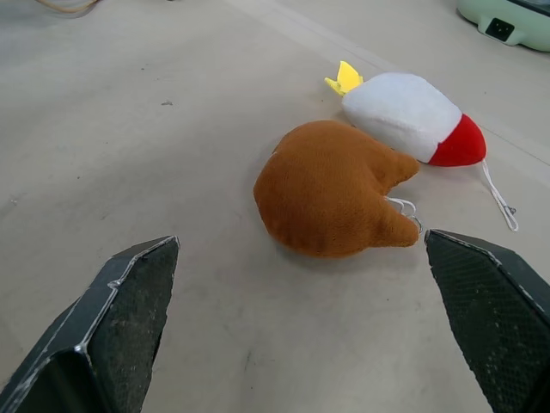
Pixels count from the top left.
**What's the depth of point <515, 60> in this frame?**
It's roughly 368 mm from the lens.

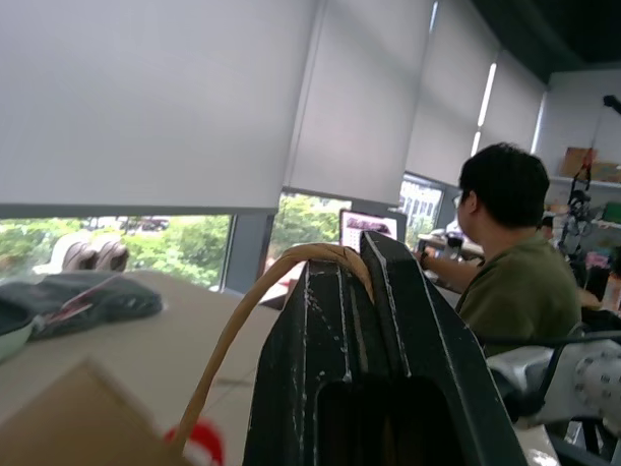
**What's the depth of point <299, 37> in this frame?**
It's roughly 1409 mm from the lens.

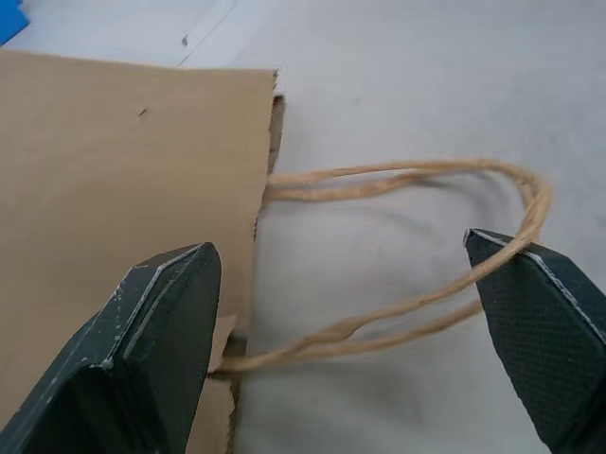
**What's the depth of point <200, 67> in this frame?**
It's roughly 219 mm from the lens.

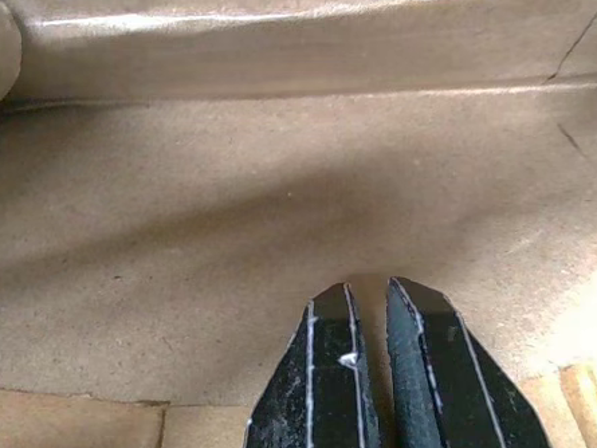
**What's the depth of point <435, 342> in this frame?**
It's roughly 74 mm from the lens.

